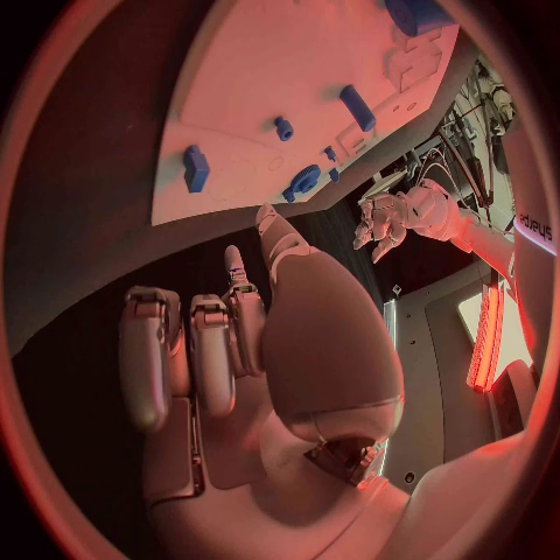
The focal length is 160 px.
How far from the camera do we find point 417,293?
218.4 centimetres

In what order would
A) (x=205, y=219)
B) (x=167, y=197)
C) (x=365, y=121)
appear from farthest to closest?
1. (x=205, y=219)
2. (x=167, y=197)
3. (x=365, y=121)

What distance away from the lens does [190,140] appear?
94 millimetres

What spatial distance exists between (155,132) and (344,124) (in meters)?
0.229

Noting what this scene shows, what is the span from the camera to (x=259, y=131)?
0.412 ft

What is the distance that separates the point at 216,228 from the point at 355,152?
0.992ft

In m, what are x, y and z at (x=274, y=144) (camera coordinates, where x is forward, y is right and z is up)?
(0.154, -0.001, 0.124)

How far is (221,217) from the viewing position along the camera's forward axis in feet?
0.846

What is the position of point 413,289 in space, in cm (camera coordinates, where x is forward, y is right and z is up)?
(225.7, 256.5, -15.1)

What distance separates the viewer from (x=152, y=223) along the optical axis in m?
0.147

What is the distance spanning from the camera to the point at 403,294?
2381mm

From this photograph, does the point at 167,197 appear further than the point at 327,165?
No

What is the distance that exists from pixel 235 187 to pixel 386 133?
326 mm

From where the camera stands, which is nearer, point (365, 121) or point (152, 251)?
point (365, 121)

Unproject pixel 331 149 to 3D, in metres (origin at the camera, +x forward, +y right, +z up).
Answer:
(0.214, 0.092, 0.171)

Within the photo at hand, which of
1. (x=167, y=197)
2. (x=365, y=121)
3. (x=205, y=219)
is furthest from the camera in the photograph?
(x=205, y=219)

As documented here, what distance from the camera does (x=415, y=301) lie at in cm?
207.5

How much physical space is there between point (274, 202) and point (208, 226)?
141 mm

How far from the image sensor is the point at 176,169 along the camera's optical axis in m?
0.110

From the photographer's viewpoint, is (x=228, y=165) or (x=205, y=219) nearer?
(x=228, y=165)

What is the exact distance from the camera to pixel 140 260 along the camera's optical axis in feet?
0.652

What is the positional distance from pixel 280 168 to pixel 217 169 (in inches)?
4.04

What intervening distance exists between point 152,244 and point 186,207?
0.084 meters
